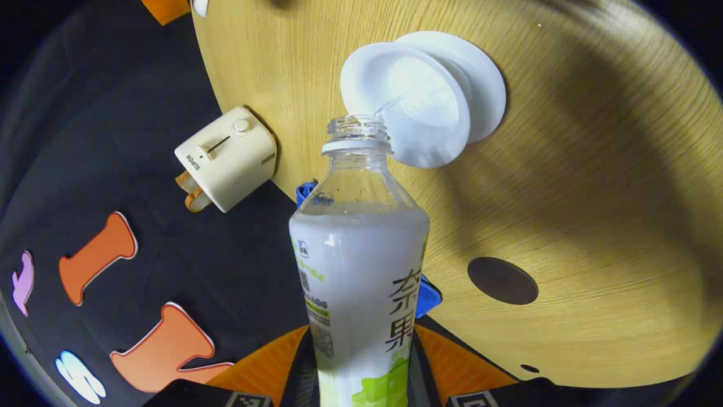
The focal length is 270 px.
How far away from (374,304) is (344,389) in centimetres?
6.2

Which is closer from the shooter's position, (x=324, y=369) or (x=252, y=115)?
(x=324, y=369)

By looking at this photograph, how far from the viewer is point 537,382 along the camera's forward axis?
0.180 feet

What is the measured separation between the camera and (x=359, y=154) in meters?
0.106

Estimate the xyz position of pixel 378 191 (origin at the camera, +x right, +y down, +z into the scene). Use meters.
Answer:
(0.007, -0.005, 0.100)

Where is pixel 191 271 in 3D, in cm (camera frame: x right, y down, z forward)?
(-37.6, 16.3, 46.7)

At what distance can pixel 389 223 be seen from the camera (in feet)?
0.289

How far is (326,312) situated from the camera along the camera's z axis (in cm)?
9.3

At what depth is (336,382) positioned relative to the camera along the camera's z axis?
3.85 inches

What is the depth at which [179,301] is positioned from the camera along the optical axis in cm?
42.6

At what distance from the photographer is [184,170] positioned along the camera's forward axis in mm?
553

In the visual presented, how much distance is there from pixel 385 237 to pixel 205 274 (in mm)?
549

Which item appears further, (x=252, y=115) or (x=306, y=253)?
(x=252, y=115)

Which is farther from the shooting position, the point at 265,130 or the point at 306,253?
the point at 265,130

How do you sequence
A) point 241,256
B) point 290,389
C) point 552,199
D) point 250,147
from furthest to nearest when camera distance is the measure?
1. point 241,256
2. point 250,147
3. point 552,199
4. point 290,389

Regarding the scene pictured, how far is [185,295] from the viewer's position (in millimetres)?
439

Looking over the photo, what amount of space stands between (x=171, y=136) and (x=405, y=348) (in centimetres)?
75.0

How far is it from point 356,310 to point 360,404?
7.1 cm

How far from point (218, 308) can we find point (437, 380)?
21.16 inches

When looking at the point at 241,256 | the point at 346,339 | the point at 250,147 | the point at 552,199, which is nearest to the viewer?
the point at 346,339

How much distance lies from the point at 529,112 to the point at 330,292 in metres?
0.163

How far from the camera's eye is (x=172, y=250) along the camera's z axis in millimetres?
467

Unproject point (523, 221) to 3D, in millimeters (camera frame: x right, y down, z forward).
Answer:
(137, 14, 189)
